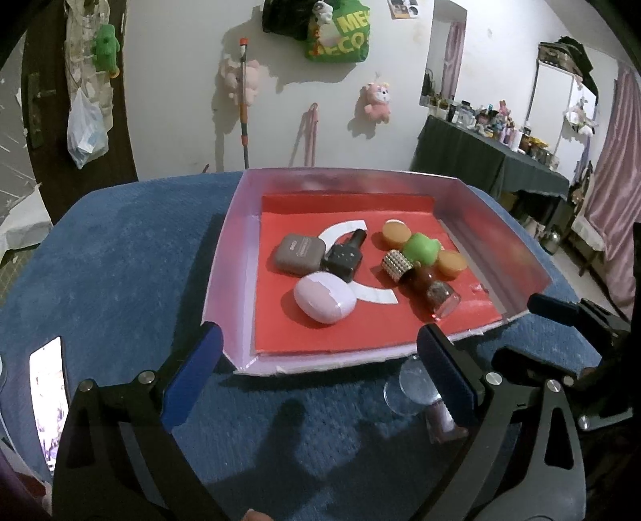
[request] How far are the surface at column 307, row 130 and the surface at column 413, row 421 from each other?
A. 53 centimeters
B. 87 centimeters
C. 234 centimeters
D. 142 centimeters
[reply] D
[request] Camera-to-surface at column 307, row 130 range?
A. 128 centimeters
B. 66 centimeters
[reply] A
[request] Quick one: depth of the surface at column 281, row 127?
A. 124 centimeters
B. 66 centimeters
[reply] A
